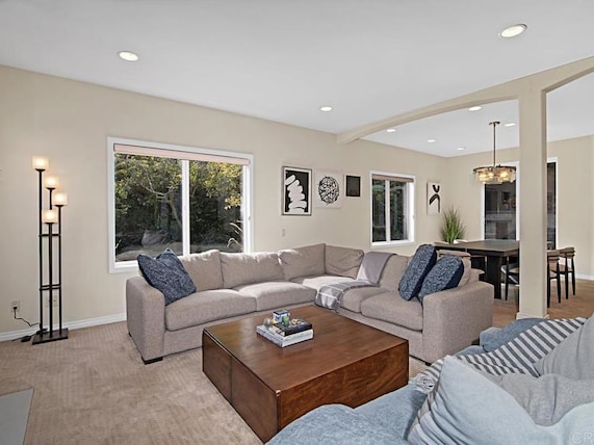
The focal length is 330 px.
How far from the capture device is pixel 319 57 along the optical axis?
124 inches

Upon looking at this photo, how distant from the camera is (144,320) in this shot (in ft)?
9.15

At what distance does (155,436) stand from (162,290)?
4.52ft

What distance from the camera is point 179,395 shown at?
2.32 m

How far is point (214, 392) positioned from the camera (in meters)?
2.35

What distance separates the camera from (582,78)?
3617mm

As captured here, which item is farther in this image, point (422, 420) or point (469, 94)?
point (469, 94)

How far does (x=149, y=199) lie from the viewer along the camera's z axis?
4.20 metres

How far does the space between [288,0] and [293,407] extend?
2.55m

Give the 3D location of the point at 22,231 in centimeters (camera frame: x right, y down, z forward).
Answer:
(-282, 9, 339)

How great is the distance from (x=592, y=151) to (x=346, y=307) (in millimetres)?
5996

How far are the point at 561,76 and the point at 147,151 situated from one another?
4.55 meters

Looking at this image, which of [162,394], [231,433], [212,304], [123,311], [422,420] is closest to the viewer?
[422,420]

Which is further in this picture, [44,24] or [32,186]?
[32,186]

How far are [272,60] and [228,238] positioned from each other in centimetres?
258

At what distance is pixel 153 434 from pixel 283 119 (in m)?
4.30

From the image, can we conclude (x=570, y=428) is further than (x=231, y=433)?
No

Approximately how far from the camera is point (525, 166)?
3705 millimetres

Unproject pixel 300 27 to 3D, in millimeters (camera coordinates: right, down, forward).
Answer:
(23, -1545, 2639)

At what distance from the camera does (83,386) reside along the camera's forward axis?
7.98ft

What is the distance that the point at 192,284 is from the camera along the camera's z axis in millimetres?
3398

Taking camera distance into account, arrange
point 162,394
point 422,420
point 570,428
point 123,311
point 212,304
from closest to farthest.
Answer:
point 570,428
point 422,420
point 162,394
point 212,304
point 123,311

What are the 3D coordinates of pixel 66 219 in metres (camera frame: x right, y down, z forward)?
(-2.52, -0.03, 3.60)
